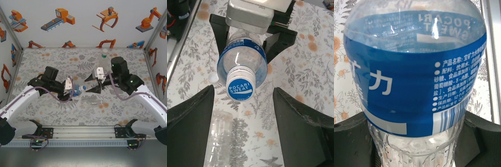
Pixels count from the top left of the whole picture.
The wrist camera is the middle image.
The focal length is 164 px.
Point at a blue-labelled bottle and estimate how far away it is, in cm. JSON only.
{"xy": [242, 60], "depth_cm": 18.3}
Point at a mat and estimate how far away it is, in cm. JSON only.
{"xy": [327, 53], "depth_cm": 60.9}
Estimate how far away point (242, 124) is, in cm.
42.7
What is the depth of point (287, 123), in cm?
9.9
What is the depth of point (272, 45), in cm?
22.8
